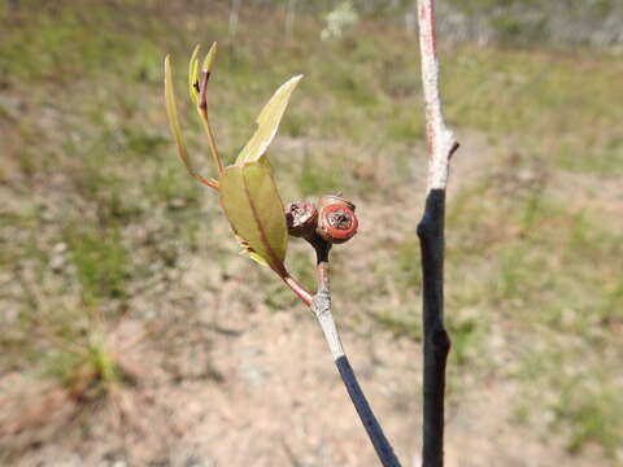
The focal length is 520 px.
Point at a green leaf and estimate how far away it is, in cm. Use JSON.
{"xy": [177, 127], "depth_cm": 12.5}
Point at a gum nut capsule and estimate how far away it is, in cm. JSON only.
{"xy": [336, 222], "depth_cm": 13.8}
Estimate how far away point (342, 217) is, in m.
0.14
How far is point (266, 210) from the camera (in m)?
0.12
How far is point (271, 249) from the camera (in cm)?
13.0
